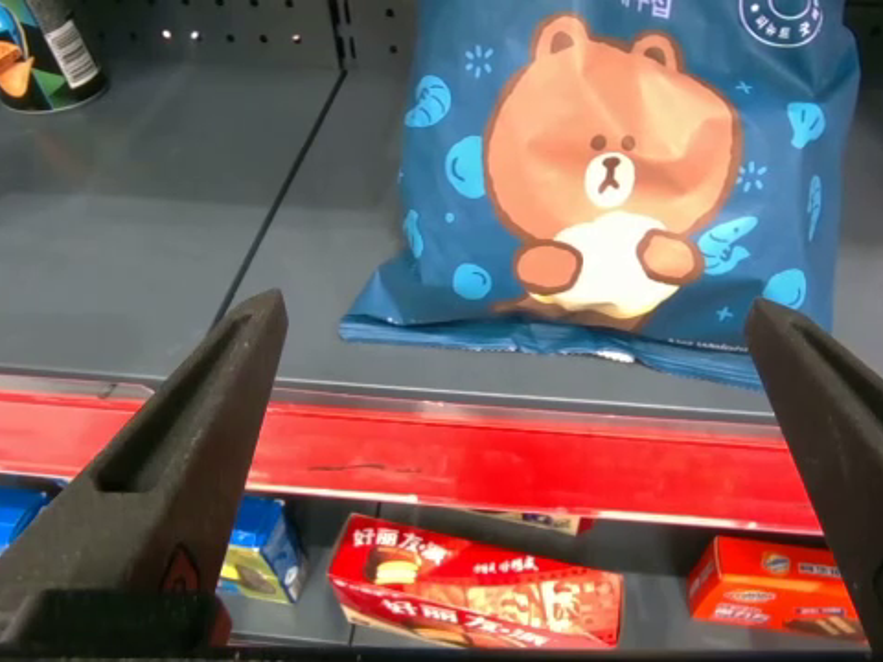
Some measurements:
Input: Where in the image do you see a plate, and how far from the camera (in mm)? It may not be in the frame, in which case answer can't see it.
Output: can't see it
Input: Locate a bear and estimate the distance from the camera (mm). It may not be in the frame, in which case answer can't see it.
Output: column 628, row 166, 174 mm
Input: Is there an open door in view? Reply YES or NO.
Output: NO
